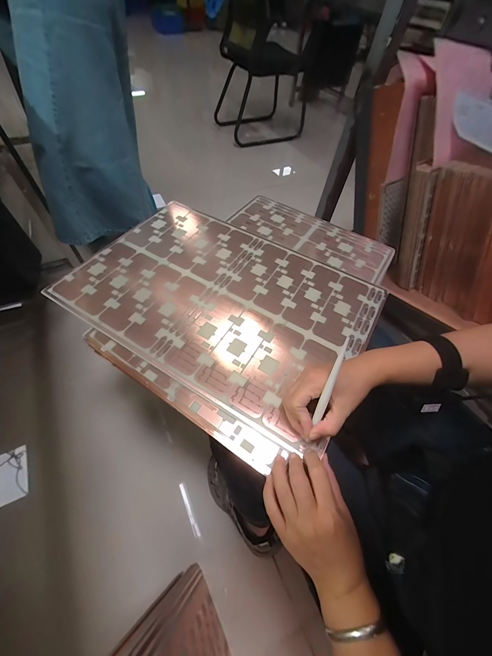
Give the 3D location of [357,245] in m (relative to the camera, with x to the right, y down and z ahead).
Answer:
(0.238, -0.176, 0.562)

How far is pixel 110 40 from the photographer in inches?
22.12

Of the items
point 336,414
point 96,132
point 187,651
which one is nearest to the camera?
point 336,414

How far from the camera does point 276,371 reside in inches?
15.28

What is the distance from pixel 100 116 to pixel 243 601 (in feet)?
3.772

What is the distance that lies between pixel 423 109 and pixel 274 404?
2.541ft

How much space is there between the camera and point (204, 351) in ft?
1.313

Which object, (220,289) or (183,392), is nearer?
(183,392)

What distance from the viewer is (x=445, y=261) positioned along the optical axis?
2.130 feet

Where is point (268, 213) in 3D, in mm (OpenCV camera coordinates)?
(54, -267, 614)

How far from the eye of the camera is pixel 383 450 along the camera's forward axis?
1.486 feet

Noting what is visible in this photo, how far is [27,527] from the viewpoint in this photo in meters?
0.623

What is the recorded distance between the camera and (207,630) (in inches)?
18.97

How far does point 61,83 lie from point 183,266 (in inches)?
18.51

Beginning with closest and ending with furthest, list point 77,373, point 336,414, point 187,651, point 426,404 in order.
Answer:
1. point 336,414
2. point 426,404
3. point 187,651
4. point 77,373

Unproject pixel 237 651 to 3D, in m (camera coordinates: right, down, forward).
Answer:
(-0.017, 0.658, 0.536)

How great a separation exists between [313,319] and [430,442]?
255 millimetres

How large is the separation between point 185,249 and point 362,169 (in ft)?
1.668

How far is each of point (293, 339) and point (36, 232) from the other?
1.033 m

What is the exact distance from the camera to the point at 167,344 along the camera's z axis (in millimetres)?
405

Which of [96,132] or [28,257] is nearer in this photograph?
[96,132]

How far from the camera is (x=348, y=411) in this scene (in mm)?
310
